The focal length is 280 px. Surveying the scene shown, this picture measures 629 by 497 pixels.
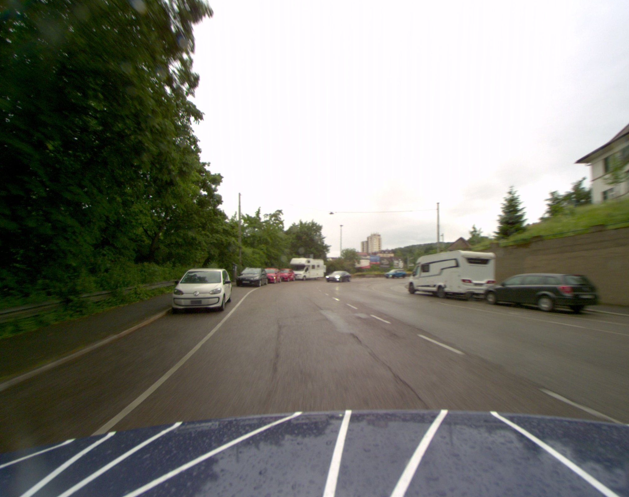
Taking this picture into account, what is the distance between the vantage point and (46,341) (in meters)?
6.66

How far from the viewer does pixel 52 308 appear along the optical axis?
7679 millimetres

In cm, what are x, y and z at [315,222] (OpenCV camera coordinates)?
(55, -447, 5114)

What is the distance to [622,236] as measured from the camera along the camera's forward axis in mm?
11090

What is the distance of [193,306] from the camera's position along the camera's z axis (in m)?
9.71

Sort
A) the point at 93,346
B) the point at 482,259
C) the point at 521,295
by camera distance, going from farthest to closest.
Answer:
the point at 482,259
the point at 521,295
the point at 93,346

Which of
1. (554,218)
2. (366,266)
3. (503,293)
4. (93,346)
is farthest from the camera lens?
(366,266)

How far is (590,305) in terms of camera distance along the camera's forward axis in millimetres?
8401

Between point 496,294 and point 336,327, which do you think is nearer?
point 336,327

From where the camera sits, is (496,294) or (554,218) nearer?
(496,294)

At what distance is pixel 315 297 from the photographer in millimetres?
15717

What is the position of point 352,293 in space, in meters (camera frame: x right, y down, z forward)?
(2.66, 3.07, 18.68)

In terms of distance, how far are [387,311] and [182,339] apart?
22.0 feet

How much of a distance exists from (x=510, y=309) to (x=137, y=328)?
13346mm

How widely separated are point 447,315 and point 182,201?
17.0 metres

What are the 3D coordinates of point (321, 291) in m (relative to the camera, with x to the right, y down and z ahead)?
(0.68, 3.13, 20.44)

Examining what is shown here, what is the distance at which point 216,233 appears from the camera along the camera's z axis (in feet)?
99.2

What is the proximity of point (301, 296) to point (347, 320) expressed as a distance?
786cm

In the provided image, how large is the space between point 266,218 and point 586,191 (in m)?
42.1

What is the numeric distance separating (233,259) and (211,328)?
2232 cm

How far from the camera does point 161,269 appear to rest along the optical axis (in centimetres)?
1680

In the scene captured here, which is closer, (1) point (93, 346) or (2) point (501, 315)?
(1) point (93, 346)

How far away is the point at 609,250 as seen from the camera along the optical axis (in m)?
11.5
